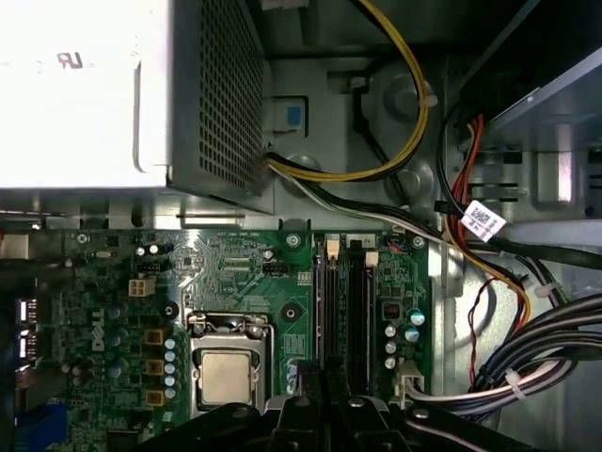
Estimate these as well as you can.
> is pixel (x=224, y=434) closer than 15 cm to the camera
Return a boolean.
True
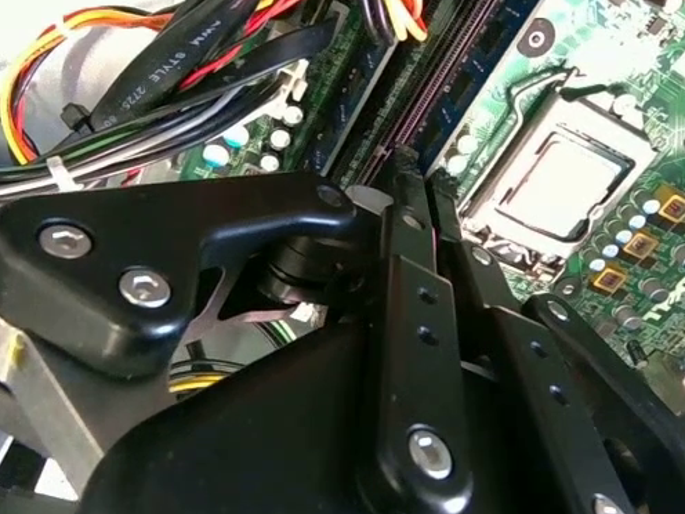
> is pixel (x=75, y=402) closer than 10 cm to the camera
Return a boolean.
True
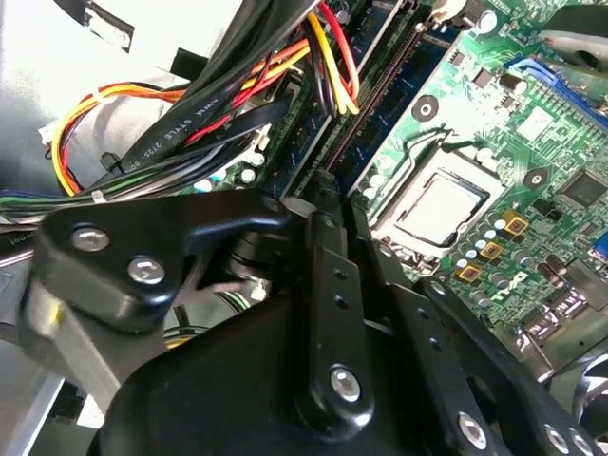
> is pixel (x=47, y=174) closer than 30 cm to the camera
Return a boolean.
True
